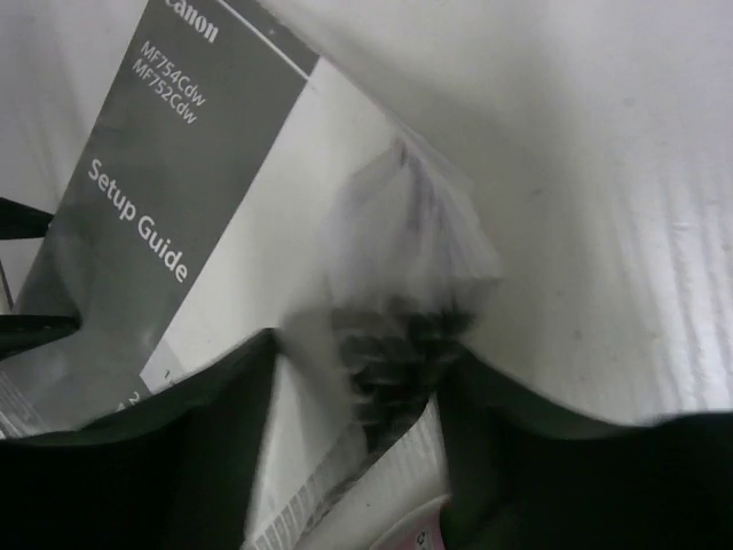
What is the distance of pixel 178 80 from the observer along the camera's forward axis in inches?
6.65

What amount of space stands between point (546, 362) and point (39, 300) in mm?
238

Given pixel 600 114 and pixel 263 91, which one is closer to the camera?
pixel 600 114

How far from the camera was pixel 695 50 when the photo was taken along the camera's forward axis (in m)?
0.12

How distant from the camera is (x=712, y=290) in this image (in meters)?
0.12

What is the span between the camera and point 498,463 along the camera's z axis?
2.82 inches

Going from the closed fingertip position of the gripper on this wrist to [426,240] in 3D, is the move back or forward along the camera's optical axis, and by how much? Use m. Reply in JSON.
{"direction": "back", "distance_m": 0.049}

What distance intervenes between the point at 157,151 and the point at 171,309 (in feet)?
0.21

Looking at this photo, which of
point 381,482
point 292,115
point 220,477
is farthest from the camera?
point 381,482

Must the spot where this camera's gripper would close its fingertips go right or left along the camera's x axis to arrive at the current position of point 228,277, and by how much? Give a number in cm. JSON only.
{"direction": "left", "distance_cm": 4.7}

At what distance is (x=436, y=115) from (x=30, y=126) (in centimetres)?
20.7

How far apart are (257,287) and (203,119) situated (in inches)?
2.55

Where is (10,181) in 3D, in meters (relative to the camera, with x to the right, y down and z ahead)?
(-0.188, -0.051, 0.235)

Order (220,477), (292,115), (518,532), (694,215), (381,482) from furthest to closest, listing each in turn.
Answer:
(381,482) → (292,115) → (694,215) → (220,477) → (518,532)

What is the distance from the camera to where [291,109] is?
0.15 meters

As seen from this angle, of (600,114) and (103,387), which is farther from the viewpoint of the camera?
(103,387)

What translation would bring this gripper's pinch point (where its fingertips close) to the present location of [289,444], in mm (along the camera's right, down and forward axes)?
(-23, 40, 11)

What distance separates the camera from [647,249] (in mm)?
126

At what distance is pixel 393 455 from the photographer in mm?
168

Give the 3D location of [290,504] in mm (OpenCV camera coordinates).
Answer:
(-28, 80, 159)

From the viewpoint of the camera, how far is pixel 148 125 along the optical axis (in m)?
0.18

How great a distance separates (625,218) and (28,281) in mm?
271

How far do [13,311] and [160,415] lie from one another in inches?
9.05

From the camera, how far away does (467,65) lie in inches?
5.44

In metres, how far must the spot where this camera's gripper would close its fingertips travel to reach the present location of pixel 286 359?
0.03

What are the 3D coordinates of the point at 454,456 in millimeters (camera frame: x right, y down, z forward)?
(21, 44, 110)

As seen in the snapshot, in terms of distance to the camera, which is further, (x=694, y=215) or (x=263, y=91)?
(x=263, y=91)
